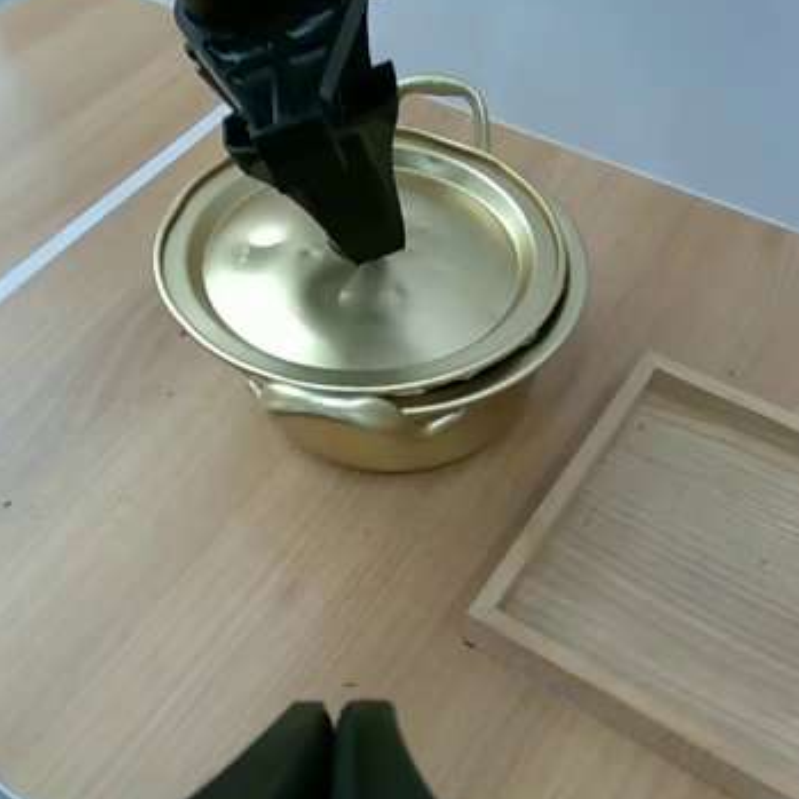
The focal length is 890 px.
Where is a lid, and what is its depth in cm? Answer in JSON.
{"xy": [252, 278], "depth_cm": 36.6}
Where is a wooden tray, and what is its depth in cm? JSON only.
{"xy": [790, 610], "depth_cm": 35.3}
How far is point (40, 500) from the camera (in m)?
0.395
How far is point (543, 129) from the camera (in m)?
0.536
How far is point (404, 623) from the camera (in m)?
0.361
